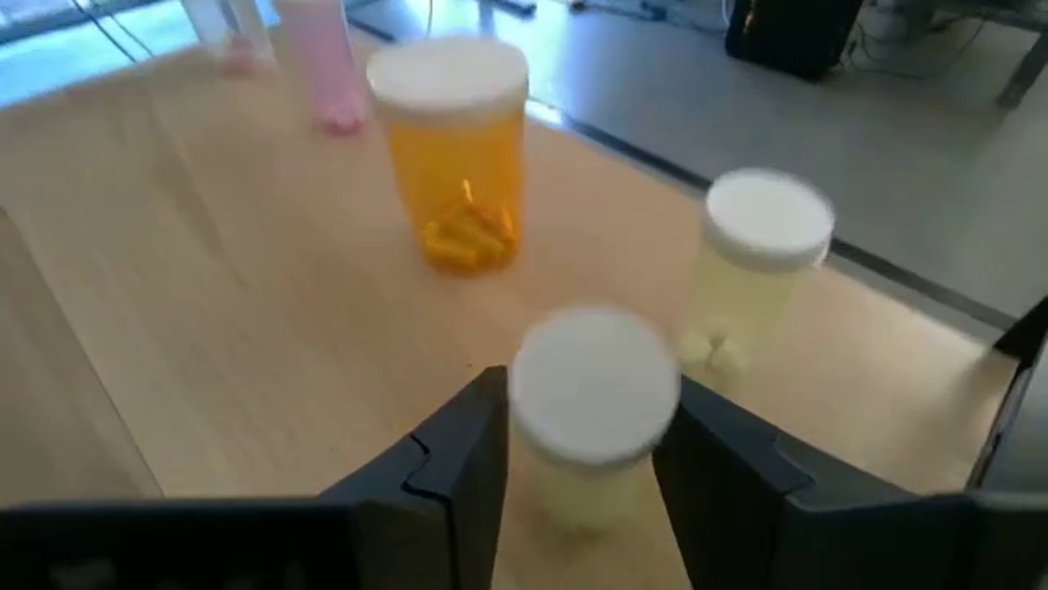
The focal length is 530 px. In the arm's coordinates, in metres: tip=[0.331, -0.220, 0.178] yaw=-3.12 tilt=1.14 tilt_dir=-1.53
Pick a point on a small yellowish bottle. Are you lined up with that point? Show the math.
Small yellowish bottle: pixel (593, 408)
Going straight down, the gripper lands at: (584, 388)
Offset right in the image ≈ 0.000 m
Offset up in the image ≈ -0.016 m
Image right, in the arm's axes = (cos(yaw), sin(yaw)) = (cos(-3.12), sin(-3.12)) = (-1.000, -0.022)
Image up, in the arm's axes = (-sin(yaw), cos(yaw)) = (0.022, -1.000)
Move = offset right * image right + offset up * image up = 0.000 * (-1.000, -0.022) + (-0.016) * (0.022, -1.000) = (0.000, 0.016) m
Target = tip + move = (0.331, -0.220) + (0.000, 0.016) = (0.331, -0.204) m
Distance to move = sqrt(0.000^2 + 0.016^2) = 0.016 m
Lined up (within 0.02 m)? 0.016 < 0.02, so yes
